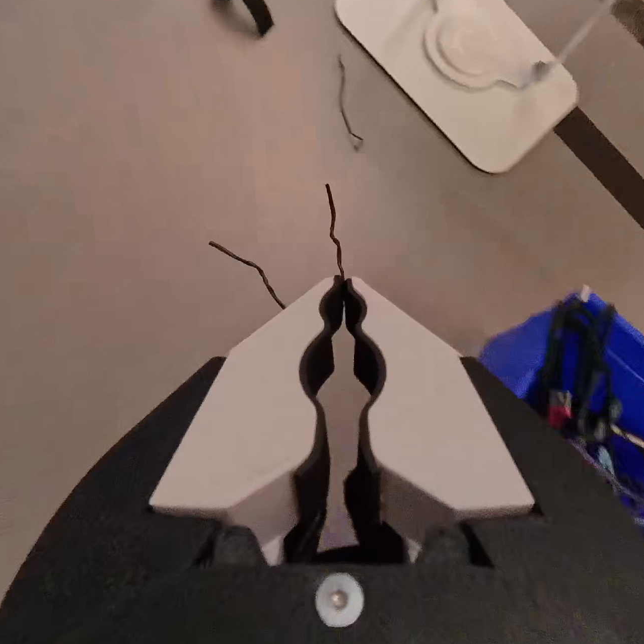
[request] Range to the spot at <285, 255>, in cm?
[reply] 31.8 centimetres.
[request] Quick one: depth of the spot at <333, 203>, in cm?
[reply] 33.3 centimetres.
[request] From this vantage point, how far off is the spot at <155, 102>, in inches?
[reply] 12.7 inches.
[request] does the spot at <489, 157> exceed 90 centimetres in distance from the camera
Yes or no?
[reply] No.
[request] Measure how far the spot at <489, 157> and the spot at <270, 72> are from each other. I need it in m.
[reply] 0.208 metres.
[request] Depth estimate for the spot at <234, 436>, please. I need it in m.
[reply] 0.076 metres.
